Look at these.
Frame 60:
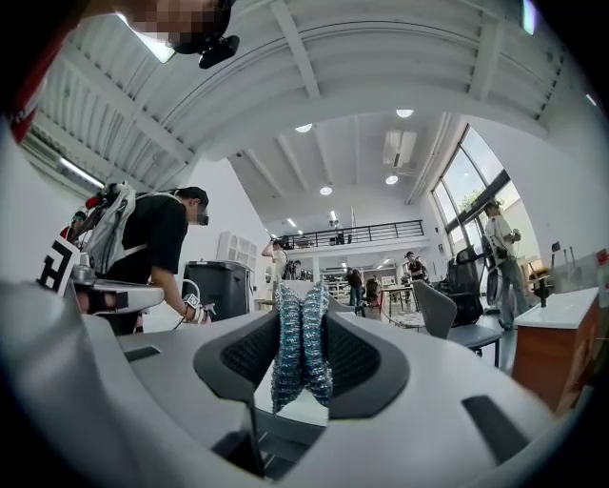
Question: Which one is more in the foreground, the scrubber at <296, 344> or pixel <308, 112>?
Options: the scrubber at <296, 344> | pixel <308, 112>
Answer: the scrubber at <296, 344>

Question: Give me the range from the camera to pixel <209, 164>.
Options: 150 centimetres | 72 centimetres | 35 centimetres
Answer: 150 centimetres

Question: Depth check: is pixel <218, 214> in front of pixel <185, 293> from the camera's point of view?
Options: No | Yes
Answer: No

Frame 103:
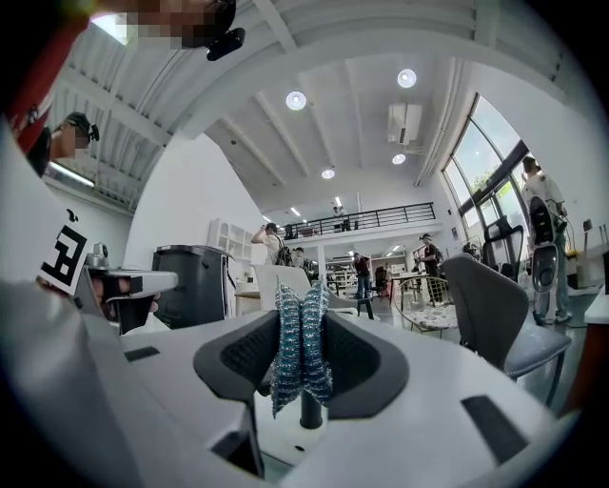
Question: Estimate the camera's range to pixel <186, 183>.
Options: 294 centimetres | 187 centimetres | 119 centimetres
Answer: 187 centimetres

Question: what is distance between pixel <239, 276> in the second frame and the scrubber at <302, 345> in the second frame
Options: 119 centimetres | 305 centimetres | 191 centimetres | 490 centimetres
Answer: 305 centimetres

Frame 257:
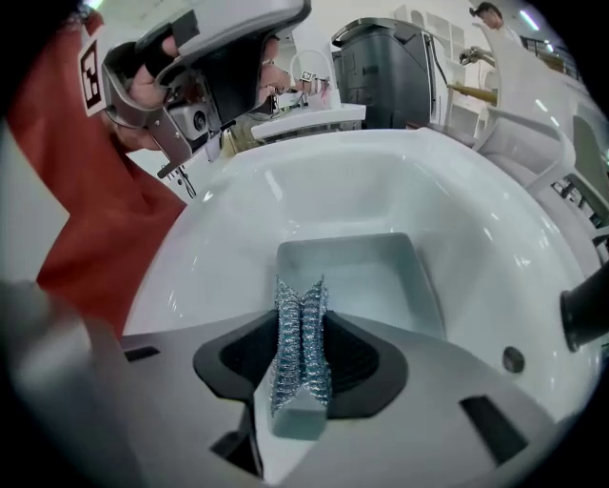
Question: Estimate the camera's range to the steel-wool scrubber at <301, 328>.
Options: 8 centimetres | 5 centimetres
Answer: 8 centimetres

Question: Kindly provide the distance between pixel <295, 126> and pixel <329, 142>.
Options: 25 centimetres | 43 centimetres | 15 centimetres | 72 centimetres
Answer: 43 centimetres

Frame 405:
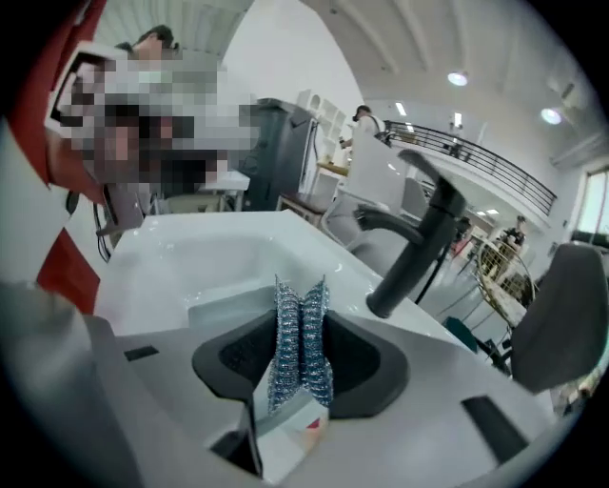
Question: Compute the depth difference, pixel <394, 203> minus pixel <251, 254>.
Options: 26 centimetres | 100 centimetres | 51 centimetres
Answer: 51 centimetres

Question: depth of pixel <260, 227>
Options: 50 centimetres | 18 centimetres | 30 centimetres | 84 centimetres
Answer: 30 centimetres

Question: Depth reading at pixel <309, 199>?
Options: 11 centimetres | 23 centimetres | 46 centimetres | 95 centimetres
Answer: 95 centimetres

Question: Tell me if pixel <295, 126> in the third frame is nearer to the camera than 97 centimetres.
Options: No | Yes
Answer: Yes

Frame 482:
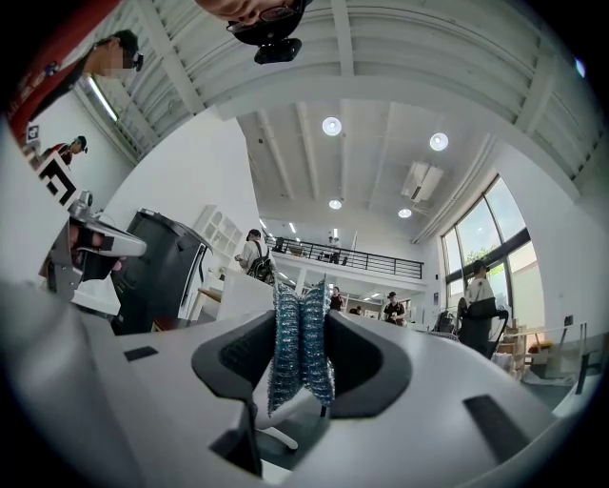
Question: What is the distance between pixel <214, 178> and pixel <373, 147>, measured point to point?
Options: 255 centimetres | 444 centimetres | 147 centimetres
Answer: 444 centimetres

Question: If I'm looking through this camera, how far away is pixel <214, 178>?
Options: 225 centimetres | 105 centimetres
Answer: 225 centimetres

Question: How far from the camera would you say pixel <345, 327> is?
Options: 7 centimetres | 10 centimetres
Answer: 7 centimetres

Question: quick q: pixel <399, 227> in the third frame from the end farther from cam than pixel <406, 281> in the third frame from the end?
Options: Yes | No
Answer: Yes

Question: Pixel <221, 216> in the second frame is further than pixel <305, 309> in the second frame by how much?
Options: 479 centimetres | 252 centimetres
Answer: 252 centimetres

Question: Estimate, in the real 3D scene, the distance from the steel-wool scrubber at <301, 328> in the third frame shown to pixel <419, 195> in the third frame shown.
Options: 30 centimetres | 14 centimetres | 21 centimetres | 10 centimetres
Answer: 21 centimetres

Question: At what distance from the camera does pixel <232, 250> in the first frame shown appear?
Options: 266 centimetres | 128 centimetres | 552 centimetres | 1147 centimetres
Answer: 266 centimetres

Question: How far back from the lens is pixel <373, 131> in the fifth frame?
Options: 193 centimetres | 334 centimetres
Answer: 334 centimetres

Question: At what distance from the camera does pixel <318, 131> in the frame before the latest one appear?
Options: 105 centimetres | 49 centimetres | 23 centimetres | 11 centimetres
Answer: 105 centimetres

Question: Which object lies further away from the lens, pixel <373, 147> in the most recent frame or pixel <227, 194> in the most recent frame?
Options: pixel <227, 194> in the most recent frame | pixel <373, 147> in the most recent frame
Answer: pixel <373, 147> in the most recent frame

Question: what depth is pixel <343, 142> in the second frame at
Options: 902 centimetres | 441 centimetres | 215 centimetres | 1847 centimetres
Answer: 441 centimetres

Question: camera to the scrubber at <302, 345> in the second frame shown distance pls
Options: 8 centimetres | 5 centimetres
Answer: 8 centimetres

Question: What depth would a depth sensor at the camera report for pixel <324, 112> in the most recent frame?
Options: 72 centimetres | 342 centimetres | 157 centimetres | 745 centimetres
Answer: 342 centimetres

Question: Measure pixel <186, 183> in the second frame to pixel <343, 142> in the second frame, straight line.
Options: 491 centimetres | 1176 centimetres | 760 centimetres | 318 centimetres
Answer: 491 centimetres

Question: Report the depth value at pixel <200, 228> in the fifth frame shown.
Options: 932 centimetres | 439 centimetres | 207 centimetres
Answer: 207 centimetres

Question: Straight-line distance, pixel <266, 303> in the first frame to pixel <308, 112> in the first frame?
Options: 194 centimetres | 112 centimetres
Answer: 194 centimetres

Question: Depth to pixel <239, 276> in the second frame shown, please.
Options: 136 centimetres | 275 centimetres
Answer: 275 centimetres

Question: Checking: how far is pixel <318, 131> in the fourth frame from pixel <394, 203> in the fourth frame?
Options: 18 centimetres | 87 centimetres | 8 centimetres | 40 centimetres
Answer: 87 centimetres

